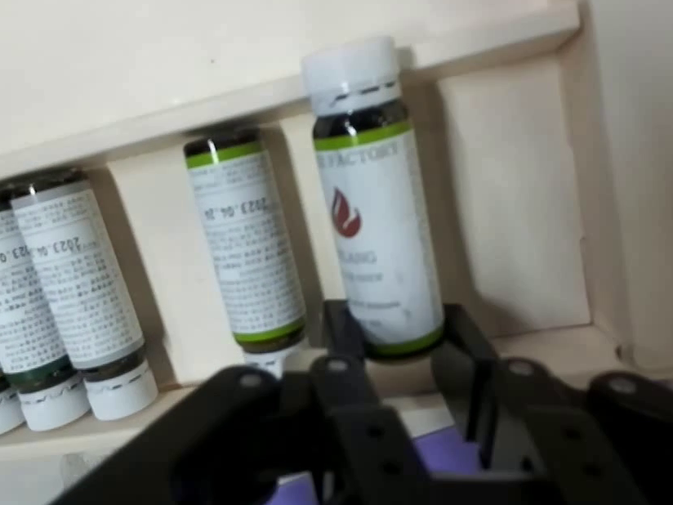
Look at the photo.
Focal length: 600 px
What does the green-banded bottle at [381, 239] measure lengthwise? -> around 7.7 centimetres
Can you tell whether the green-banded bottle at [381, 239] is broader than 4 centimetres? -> no
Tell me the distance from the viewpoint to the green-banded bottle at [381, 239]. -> around 14.5 centimetres
